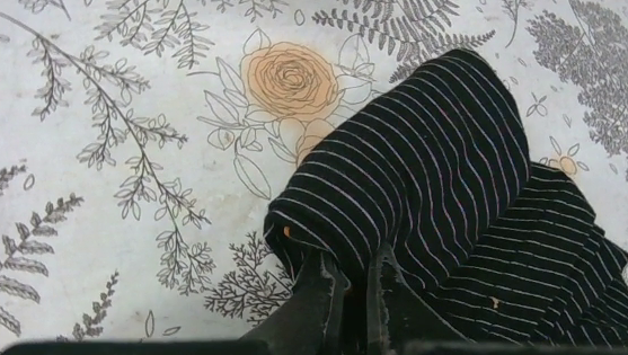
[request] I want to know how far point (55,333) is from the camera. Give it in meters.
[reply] ~0.143m
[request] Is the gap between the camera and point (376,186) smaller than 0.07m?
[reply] no
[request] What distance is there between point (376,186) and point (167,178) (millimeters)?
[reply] ~76mm
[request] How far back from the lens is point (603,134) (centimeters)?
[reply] ~23.8cm
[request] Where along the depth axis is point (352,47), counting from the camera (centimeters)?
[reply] ~22.1cm
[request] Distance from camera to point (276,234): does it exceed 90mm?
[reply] yes
